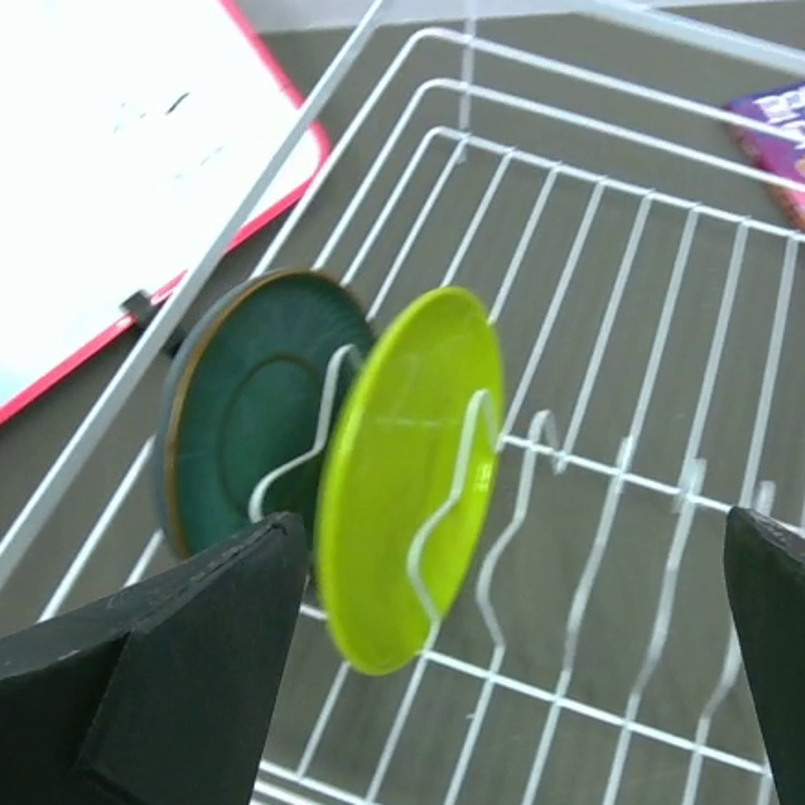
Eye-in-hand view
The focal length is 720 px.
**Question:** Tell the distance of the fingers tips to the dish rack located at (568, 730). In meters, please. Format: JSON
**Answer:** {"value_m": 0.20}

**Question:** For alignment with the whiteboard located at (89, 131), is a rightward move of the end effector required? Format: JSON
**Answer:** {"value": false}

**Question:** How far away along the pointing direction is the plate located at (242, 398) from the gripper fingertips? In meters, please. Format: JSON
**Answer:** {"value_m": 0.10}

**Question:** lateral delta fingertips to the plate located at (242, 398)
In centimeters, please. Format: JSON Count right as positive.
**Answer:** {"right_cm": -10}

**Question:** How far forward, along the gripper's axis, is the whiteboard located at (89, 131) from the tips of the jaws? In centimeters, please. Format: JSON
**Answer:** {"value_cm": 26}

